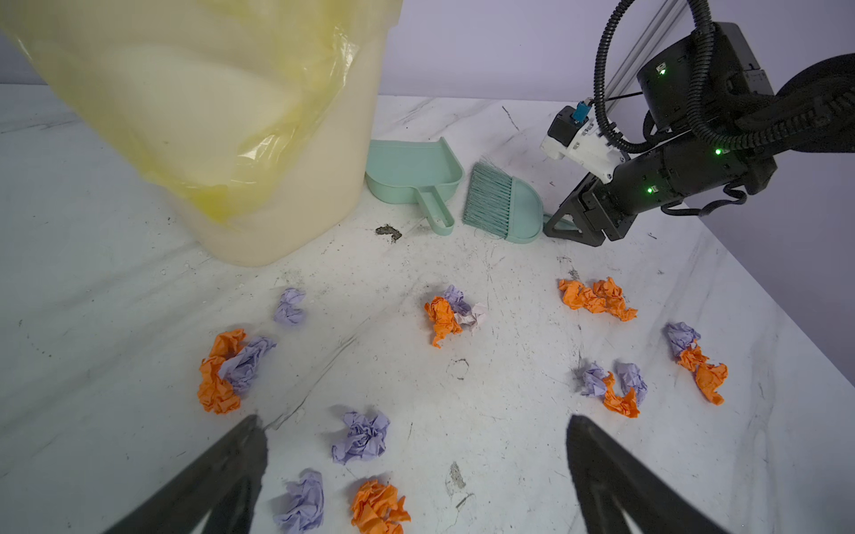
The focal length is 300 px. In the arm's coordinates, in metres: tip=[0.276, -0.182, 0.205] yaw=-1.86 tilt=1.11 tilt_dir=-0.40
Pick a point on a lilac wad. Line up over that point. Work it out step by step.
Lilac wad: at (361, 436)
Where the gripper would land: (367, 476)
Offset right in the image ≈ -0.008 m
Offset up in the image ≈ 0.024 m
Image right, in the arm's axes = (cos(yaw), sin(yaw)) = (cos(-1.86), sin(-1.86)) = (-0.285, -0.958)
Image up, in the arm's axes = (-sin(yaw), cos(yaw)) = (0.958, -0.285)
Move = offset right × image right + offset up × image up = -0.008 × (-0.285, -0.958) + 0.024 × (0.958, -0.285) = (0.025, 0.001) m
Goal = tip + move = (0.276, -0.182) + (0.025, 0.001) = (0.301, -0.181) m
Length of the move = √(0.025² + 0.001²) = 0.025 m
Lined up before the move (within 0.02 m)? 0.025 ≥ 0.02, so no
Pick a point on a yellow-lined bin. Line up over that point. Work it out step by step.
Yellow-lined bin: at (232, 116)
Where the gripper would land: (367, 476)
Offset right in the image ≈ -0.100 m
Offset up in the image ≈ 0.143 m
Image right, in the arm's axes = (cos(yaw), sin(yaw)) = (cos(-1.86), sin(-1.86)) = (-0.285, -0.958)
Image up, in the arm's axes = (-sin(yaw), cos(yaw)) = (0.958, -0.285)
Move = offset right × image right + offset up × image up = -0.100 × (-0.285, -0.958) + 0.143 × (0.958, -0.285) = (0.165, 0.055) m
Goal = tip + move = (0.276, -0.182) + (0.165, 0.055) = (0.441, -0.127) m
Length of the move = √(0.165² + 0.055²) = 0.174 m
Lined up before the move (within 0.02 m)? 0.174 ≥ 0.02, so no
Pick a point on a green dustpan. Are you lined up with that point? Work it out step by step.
Green dustpan: at (412, 170)
Where the gripper would land: (367, 476)
Offset right in the image ≈ 0.033 m
Offset up in the image ≈ 0.348 m
Image right, in the arm's axes = (cos(yaw), sin(yaw)) = (cos(-1.86), sin(-1.86)) = (-0.285, -0.958)
Image up, in the arm's axes = (-sin(yaw), cos(yaw)) = (0.958, -0.285)
Move = offset right × image right + offset up × image up = 0.033 × (-0.285, -0.958) + 0.348 × (0.958, -0.285) = (0.324, -0.131) m
Goal = tip + move = (0.276, -0.182) + (0.324, -0.131) = (0.600, -0.313) m
Length of the move = √(0.324² + (-0.131)²) = 0.349 m
Lined up (within 0.02 m)? 0.349 ≥ 0.02, so no
